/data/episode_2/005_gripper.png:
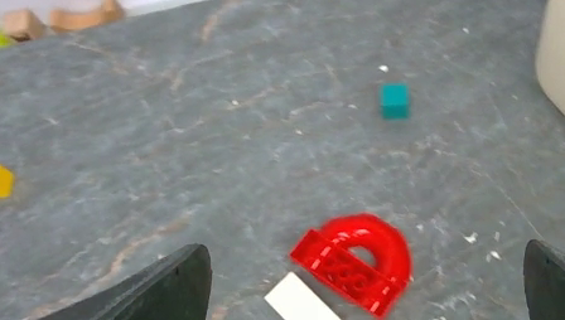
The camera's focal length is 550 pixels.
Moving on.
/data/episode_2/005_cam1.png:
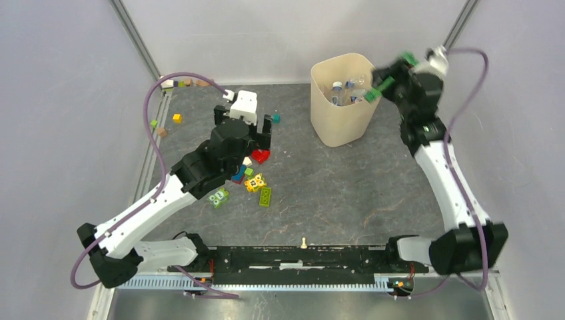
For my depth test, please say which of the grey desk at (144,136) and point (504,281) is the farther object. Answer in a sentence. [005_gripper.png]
The grey desk at (144,136) is further away.
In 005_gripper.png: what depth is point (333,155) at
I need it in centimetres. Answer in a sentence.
It's roughly 52.8 centimeters from the lens.
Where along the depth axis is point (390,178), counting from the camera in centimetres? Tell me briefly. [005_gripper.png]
Maybe 50.3 centimeters.
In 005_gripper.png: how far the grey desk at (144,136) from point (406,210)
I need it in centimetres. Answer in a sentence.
The distance is about 28.0 centimeters.
